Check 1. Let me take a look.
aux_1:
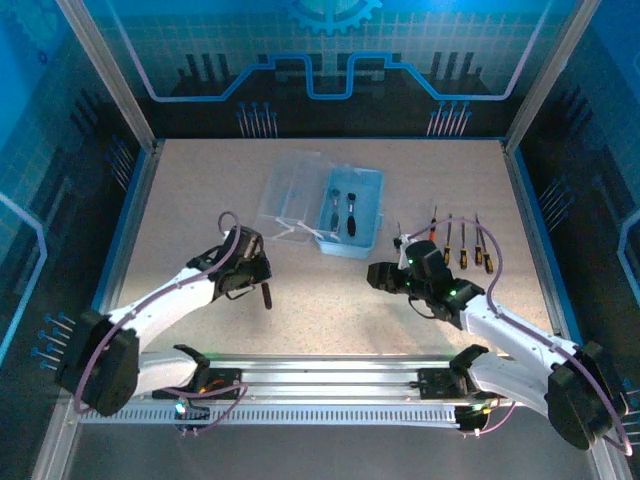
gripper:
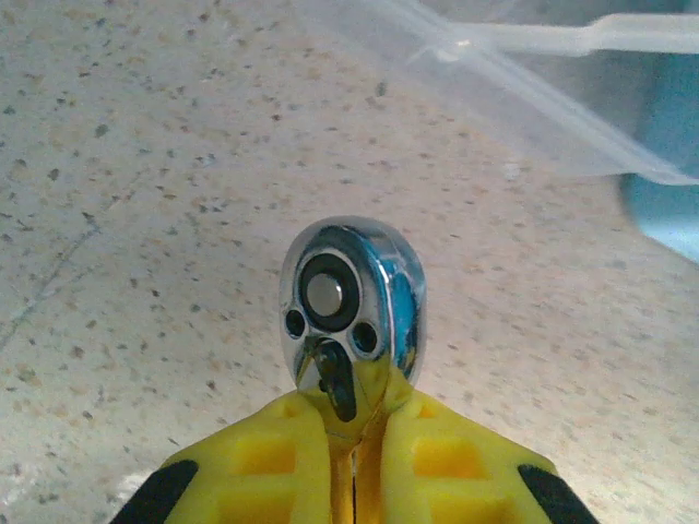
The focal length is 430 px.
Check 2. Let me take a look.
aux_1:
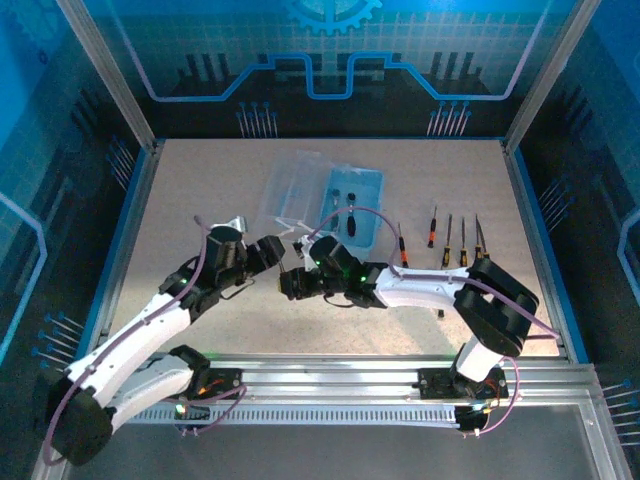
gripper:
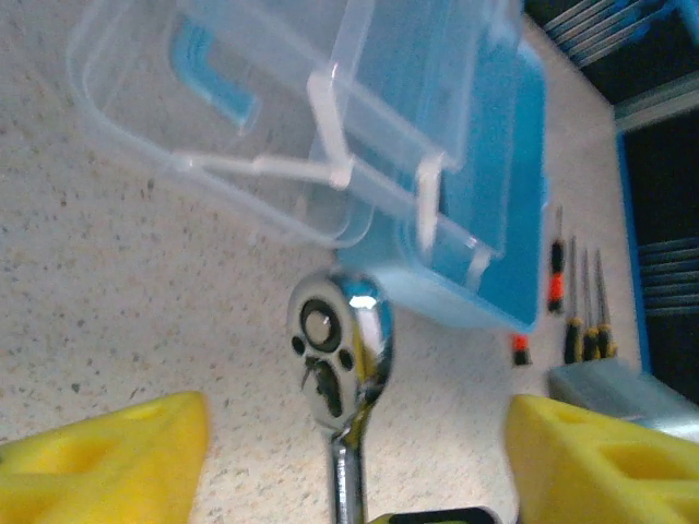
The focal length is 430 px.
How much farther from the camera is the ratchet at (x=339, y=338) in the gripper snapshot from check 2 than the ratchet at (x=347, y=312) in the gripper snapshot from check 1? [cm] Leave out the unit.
2.5
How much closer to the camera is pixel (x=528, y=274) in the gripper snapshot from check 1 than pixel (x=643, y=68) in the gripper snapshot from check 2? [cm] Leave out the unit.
50.5
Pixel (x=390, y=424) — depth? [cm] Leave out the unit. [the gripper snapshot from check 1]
7.4
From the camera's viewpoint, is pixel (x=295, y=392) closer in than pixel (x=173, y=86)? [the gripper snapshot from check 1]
yes
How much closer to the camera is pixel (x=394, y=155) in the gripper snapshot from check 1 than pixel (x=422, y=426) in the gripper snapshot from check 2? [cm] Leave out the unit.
16.3
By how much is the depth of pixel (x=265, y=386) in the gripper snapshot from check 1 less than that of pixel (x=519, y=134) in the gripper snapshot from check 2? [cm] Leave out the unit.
24.3
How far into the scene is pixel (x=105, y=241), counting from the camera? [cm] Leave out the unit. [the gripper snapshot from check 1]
12.9
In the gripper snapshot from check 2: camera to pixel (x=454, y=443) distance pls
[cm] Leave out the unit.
34.3
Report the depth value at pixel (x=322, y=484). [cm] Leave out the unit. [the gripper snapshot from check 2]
26.0
